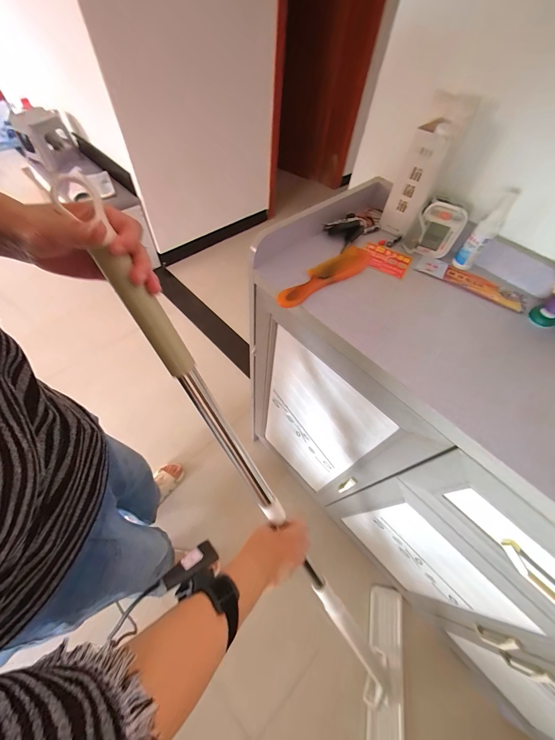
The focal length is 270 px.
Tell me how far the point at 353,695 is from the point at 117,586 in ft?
3.572

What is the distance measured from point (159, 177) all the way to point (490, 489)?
182.7 centimetres

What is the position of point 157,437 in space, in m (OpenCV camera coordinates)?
(-0.516, 0.288, 1.169)

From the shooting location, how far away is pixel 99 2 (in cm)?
87.4

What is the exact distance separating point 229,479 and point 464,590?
825 mm

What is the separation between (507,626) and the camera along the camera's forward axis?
515 millimetres

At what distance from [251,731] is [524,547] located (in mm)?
988

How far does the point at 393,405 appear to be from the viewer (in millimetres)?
391

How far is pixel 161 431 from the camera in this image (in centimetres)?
117.8

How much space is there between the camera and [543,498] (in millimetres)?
294

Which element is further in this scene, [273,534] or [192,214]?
[192,214]

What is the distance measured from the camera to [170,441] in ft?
3.851

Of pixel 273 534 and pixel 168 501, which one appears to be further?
pixel 168 501

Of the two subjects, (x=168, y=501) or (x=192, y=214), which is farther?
(x=192, y=214)

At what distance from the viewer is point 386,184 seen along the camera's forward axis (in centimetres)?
55.5

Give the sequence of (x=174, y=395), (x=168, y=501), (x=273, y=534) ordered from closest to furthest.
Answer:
(x=273, y=534)
(x=168, y=501)
(x=174, y=395)

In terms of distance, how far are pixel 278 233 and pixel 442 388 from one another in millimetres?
333

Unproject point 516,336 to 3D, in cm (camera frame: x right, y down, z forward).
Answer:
(36.0, -5.0, 40.9)

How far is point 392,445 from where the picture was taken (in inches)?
17.87

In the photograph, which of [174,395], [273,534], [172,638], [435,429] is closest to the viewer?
[172,638]

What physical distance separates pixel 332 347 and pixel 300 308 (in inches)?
3.04

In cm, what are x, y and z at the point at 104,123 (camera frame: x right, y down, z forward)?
(-88.7, -126.3, 139.4)

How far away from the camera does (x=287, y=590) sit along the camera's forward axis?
1113mm
